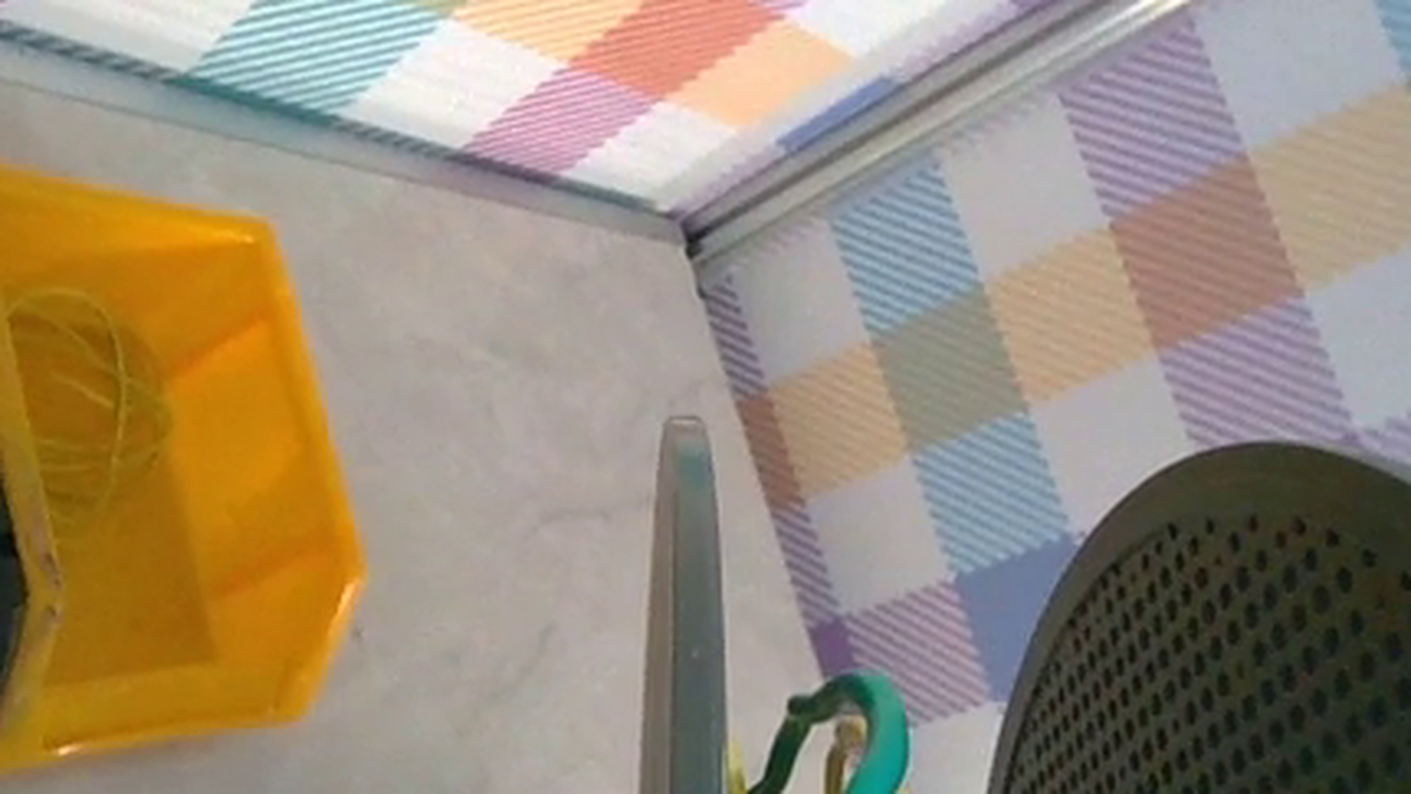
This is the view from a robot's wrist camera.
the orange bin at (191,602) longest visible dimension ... 18.1 centimeters
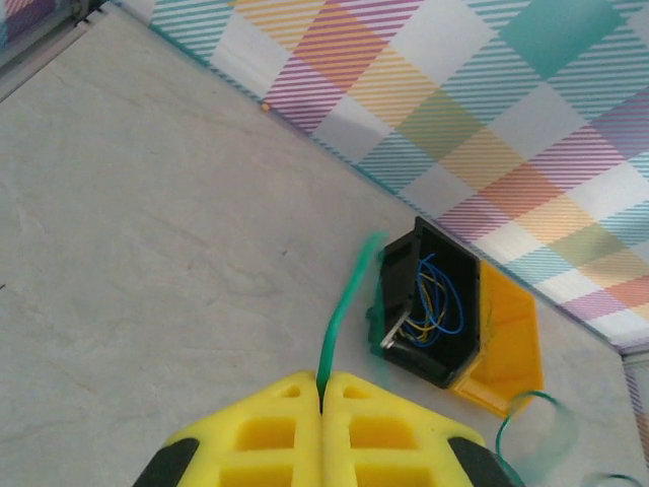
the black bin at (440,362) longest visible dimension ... 18.7 centimeters
